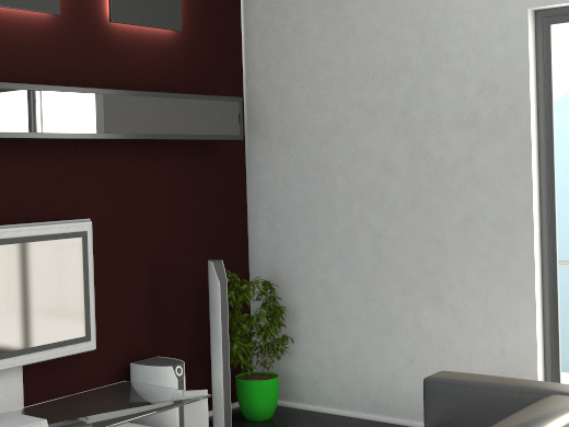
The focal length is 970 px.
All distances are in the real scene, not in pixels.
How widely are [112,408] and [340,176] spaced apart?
2380 millimetres

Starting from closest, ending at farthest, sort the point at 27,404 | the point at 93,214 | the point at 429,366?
the point at 27,404 < the point at 93,214 < the point at 429,366

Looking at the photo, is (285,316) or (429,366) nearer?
(429,366)

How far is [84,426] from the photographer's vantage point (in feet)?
16.9

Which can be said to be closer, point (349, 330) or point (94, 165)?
point (94, 165)

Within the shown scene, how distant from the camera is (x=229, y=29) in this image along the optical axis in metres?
7.22

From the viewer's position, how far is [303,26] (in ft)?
23.0

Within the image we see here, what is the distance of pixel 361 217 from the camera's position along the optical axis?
268 inches

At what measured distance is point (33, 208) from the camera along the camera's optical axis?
5.74m

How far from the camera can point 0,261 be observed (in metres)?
5.31

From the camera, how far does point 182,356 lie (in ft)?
22.4

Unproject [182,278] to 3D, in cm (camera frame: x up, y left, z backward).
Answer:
(-46, 72, -681)

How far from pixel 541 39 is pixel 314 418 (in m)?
2.99

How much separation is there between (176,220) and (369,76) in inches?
65.8

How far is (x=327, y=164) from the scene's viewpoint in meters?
6.96

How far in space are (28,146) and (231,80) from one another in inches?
78.8

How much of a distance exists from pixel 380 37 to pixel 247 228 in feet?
5.85

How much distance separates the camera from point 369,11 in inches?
263

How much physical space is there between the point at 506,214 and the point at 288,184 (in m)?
1.69

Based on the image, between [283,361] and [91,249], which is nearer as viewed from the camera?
[91,249]

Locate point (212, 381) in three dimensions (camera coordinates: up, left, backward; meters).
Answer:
(-1.12, 0.48, -6.52)

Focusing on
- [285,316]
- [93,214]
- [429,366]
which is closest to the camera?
[93,214]

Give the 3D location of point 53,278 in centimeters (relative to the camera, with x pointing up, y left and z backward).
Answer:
(-38, 135, -561)
